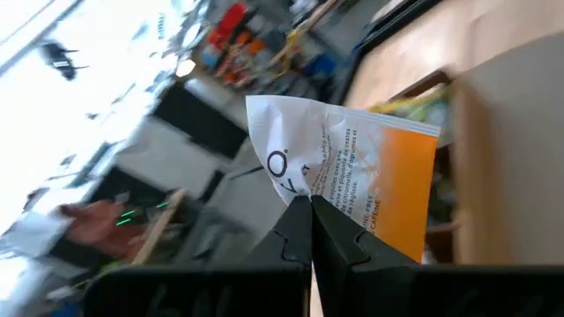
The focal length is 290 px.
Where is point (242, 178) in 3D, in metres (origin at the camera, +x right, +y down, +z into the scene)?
(-0.620, 0.256, 4.275)

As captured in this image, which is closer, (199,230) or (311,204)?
(311,204)

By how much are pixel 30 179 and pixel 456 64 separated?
447.7 centimetres

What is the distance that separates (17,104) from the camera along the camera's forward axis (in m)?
3.199

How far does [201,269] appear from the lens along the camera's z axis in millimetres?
36

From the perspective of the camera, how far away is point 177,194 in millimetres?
2526

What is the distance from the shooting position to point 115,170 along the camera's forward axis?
4.007 meters

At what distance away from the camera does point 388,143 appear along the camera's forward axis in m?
0.115

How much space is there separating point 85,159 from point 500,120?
15.310 feet

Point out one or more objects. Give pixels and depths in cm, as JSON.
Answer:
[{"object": "white-and-orange tea packet", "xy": [352, 180], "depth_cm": 11.1}]

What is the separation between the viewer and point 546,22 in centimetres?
28.1

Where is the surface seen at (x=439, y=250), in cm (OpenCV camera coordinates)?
(10.9, 6.3, 20.0)

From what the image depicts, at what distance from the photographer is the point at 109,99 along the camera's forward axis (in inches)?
160.85

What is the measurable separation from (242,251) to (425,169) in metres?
2.755

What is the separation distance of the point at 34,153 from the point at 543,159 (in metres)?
4.523

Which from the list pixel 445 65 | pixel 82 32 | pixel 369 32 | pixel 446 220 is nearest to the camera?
pixel 446 220

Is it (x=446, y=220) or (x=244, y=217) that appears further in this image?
(x=244, y=217)

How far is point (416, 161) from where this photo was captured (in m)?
0.115
